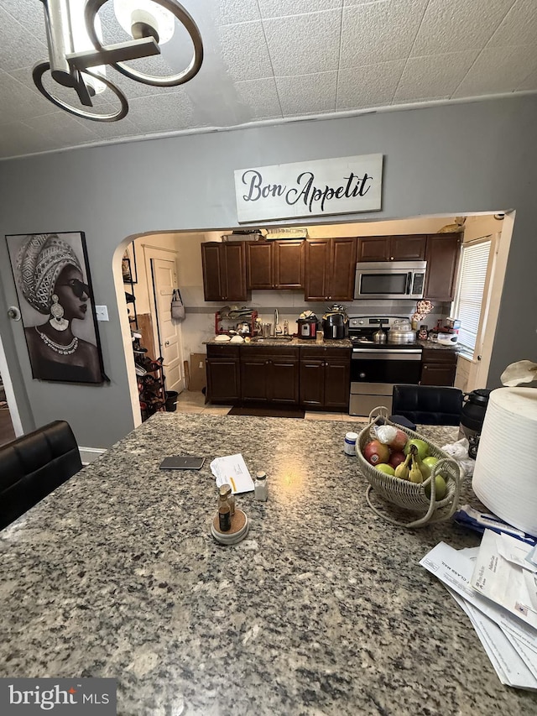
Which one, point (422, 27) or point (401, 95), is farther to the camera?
point (401, 95)

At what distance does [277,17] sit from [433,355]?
319 centimetres

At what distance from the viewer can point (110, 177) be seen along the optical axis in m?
2.21

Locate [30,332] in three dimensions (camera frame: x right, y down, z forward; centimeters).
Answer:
(-210, -22, 262)

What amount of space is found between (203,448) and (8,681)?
2.76 feet

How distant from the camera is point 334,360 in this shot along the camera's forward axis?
3588mm

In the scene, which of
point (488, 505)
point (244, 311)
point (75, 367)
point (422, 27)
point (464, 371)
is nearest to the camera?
point (488, 505)

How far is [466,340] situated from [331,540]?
11.1 feet

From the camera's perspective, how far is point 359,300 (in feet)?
12.9

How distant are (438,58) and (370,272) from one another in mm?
2258

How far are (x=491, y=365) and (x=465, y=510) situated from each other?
1.43m

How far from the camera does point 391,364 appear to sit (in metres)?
3.44

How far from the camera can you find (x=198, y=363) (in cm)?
469

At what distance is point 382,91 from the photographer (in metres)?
1.64

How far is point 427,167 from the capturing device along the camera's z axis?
72.4 inches

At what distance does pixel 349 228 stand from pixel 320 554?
3920 mm

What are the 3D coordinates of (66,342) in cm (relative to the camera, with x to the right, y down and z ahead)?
(-174, -14, 256)

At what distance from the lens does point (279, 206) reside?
6.63 ft

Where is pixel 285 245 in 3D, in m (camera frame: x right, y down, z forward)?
(0.22, -1.42, 3.76)

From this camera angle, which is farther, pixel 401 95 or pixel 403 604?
pixel 401 95

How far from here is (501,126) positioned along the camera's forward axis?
1.72 m

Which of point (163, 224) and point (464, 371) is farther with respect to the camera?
point (464, 371)

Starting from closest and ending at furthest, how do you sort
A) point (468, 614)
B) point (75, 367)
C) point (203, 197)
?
point (468, 614), point (203, 197), point (75, 367)
